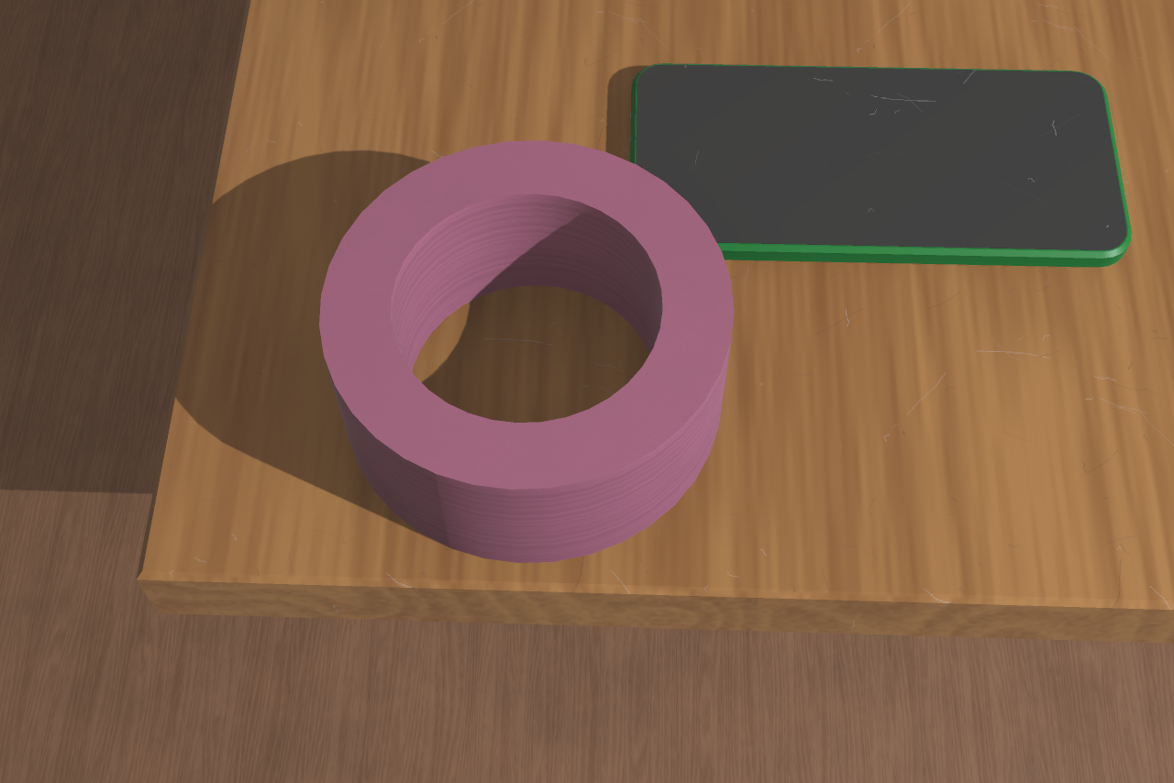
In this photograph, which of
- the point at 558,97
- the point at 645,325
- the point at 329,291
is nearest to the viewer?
the point at 329,291

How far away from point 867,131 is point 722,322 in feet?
0.395

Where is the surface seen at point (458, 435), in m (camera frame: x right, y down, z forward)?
(-0.034, 0.012, 0.412)

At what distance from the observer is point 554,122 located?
0.526 metres

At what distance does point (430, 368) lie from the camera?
478mm

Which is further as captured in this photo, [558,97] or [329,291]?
[558,97]

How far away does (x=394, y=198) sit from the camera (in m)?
0.451

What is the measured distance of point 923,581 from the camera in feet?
1.451

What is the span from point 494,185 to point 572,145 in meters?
0.027

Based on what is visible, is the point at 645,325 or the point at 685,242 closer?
the point at 685,242

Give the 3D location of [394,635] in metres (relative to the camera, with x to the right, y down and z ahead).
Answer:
(-0.147, 0.187, 1.184)

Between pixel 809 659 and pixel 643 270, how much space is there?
30.49 inches

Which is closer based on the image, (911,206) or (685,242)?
(685,242)

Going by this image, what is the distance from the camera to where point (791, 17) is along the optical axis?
54.9 cm

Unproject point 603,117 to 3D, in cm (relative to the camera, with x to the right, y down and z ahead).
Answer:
(0.5, -9.3, 52.7)

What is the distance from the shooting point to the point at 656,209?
1.471ft

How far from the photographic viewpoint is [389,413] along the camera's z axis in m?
0.416

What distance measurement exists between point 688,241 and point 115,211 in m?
1.051

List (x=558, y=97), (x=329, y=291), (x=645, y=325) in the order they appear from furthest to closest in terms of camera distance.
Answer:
(x=558, y=97) > (x=645, y=325) > (x=329, y=291)

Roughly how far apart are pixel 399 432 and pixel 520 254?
0.292 ft

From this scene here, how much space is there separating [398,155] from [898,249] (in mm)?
168

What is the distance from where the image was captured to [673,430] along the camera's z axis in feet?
1.353

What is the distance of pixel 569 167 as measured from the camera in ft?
1.497
